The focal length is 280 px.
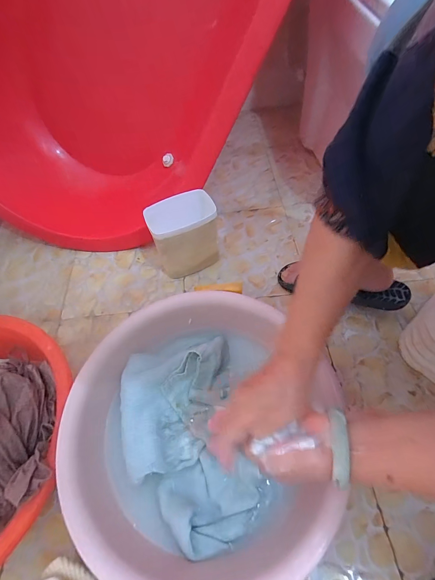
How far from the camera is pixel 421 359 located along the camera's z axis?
53.4 centimetres

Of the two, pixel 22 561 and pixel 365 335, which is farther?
pixel 365 335

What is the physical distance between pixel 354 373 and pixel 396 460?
346 millimetres

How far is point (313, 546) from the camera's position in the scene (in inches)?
12.70

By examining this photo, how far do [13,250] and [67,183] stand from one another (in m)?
0.234

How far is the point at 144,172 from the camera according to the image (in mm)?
835

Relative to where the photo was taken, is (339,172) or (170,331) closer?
(339,172)

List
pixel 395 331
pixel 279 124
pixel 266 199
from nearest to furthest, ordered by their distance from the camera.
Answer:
pixel 395 331 < pixel 266 199 < pixel 279 124

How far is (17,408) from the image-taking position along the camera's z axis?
1.380ft

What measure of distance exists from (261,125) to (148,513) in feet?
3.694

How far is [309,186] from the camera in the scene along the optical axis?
85.5 cm

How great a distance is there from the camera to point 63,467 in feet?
1.260

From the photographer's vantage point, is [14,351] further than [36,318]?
No

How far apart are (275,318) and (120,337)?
26.4 cm

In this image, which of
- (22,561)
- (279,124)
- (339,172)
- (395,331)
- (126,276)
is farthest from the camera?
(279,124)

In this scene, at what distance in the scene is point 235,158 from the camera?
0.933 m

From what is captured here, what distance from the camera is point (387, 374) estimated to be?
1.827ft

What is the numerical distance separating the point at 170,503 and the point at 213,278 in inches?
17.63

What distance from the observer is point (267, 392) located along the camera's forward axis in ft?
0.940

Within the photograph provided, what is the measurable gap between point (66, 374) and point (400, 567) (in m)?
0.581

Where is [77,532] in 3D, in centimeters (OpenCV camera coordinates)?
(-16.9, 29.3, 34.2)

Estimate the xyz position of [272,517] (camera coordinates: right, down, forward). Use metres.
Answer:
(0.074, 0.308, 0.383)

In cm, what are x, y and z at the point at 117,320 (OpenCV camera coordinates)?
(-22.9, 7.1, 64.7)
